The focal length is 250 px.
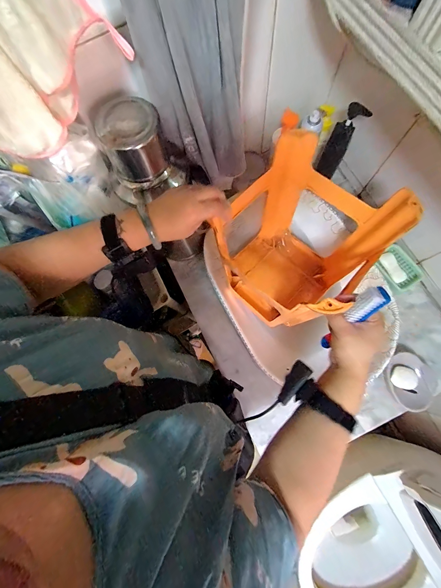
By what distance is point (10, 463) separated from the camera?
17.0cm

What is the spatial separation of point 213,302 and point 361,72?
65.6 cm

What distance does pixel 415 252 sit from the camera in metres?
0.660

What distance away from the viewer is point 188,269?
738mm

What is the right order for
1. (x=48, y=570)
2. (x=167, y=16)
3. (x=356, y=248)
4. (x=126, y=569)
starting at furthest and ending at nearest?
(x=356, y=248) → (x=167, y=16) → (x=126, y=569) → (x=48, y=570)

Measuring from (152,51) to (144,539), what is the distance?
1.736 ft

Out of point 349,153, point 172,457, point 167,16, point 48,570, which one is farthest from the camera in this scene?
point 349,153

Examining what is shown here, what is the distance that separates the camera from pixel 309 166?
0.534 m

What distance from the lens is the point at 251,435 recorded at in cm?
61.4

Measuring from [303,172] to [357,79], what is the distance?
0.920 feet

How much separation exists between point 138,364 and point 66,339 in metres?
0.091

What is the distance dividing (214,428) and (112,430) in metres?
0.137

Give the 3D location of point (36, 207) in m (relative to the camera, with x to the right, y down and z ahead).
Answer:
(-0.315, -0.147, 0.428)

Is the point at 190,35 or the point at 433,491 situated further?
the point at 433,491

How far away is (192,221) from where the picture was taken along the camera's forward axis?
0.380 meters

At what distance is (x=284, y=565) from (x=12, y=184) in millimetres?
581

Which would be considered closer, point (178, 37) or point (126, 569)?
point (126, 569)

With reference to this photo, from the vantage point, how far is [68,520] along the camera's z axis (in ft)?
0.572

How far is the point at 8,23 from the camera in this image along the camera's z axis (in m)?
0.243

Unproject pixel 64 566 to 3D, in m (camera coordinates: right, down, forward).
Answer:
(-0.098, 0.172, 0.158)

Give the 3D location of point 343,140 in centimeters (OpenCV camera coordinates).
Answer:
(29.9, -37.4, 60.9)

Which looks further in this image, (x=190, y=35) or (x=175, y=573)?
(x=190, y=35)

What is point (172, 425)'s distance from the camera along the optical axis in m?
0.283
